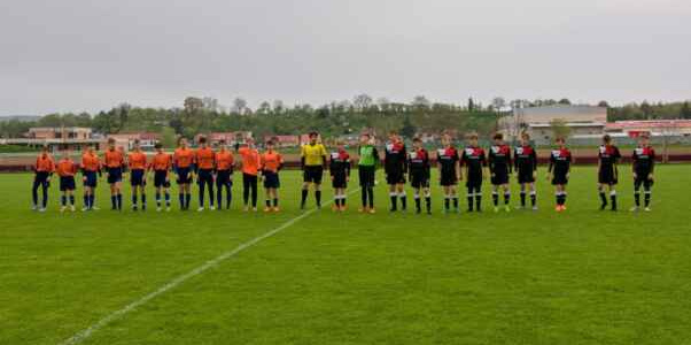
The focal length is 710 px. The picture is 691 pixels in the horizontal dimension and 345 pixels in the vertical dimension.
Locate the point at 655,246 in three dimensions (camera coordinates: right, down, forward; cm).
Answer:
(511, 122, 1173)

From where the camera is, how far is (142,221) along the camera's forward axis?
16953 millimetres

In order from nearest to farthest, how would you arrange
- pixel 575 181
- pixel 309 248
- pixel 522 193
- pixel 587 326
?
pixel 587 326, pixel 309 248, pixel 522 193, pixel 575 181

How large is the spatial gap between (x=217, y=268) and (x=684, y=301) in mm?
6012

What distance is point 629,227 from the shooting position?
14461mm

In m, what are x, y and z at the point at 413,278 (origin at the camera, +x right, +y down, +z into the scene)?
(0.88, 1.37, 9.17)

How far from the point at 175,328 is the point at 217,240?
630 centimetres

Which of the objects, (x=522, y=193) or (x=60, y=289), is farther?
(x=522, y=193)

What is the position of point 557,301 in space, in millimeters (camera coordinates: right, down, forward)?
(2305, 1406, 7758)

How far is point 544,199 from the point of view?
22094 mm

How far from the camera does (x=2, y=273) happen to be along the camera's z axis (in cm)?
1008

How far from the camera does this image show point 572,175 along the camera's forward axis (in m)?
38.7

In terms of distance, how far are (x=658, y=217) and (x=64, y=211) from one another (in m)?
15.7

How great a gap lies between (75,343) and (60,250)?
639 cm

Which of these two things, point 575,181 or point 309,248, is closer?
point 309,248

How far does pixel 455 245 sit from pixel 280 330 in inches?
233

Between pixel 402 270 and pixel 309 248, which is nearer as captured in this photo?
pixel 402 270

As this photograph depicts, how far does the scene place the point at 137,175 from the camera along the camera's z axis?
1972 centimetres

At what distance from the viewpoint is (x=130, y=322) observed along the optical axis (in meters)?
7.12

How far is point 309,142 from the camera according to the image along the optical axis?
62.6ft

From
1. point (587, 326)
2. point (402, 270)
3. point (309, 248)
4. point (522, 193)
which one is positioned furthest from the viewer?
point (522, 193)

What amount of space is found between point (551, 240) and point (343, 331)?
6973 millimetres

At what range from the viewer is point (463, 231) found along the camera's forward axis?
46.2ft
